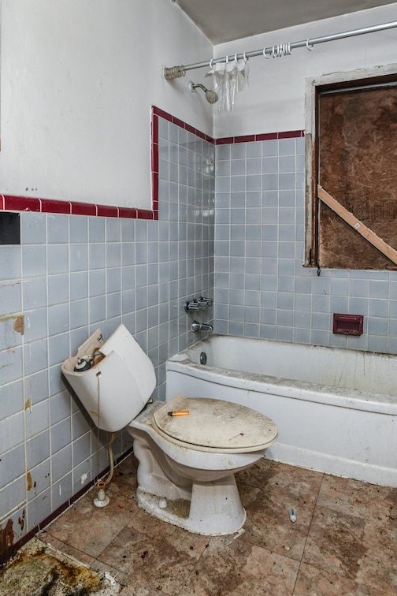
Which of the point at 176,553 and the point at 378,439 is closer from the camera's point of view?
the point at 176,553

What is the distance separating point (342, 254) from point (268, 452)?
1342mm

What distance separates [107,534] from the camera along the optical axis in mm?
1529

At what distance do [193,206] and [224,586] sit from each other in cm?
194

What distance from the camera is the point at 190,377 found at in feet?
7.33

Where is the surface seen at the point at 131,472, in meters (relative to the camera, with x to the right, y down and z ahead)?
(-0.33, 0.84, 1.92)

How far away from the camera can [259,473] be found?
1.96 metres

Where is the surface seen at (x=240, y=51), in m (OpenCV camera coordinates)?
(0.30, -1.76, 2.64)

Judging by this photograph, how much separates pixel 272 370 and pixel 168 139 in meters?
1.64

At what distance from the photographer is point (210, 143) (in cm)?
270

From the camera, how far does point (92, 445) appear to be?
5.78 feet

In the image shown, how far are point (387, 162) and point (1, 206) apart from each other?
2258 millimetres

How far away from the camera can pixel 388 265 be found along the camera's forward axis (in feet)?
8.10

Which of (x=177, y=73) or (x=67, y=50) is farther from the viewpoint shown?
(x=177, y=73)

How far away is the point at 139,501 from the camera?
5.62 feet

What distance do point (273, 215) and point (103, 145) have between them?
1.37 metres

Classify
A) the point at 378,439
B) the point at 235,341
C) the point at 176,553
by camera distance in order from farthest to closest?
the point at 235,341
the point at 378,439
the point at 176,553

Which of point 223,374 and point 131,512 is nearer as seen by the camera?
point 131,512

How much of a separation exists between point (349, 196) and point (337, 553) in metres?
1.97

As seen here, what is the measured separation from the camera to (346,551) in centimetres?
149

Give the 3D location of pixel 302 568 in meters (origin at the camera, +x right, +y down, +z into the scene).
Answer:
(0.36, 0.93, 1.40)

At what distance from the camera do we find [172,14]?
2.13m

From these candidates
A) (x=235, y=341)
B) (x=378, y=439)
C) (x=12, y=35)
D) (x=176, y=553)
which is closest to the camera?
(x=12, y=35)
